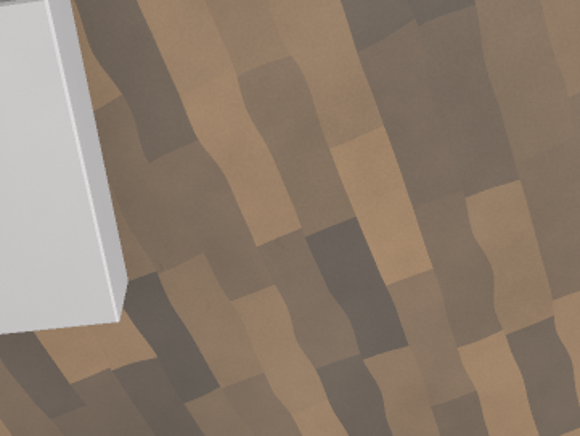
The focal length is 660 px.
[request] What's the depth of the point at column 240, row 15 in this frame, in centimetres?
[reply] about 19.1 cm
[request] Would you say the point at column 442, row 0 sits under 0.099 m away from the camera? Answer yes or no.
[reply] no
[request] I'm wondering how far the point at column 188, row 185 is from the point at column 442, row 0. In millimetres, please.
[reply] about 91 mm
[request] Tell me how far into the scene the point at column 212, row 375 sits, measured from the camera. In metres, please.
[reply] about 0.242 m
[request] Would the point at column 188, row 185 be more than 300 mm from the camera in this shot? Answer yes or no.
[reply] no
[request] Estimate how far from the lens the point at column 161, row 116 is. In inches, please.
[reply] about 7.9 in
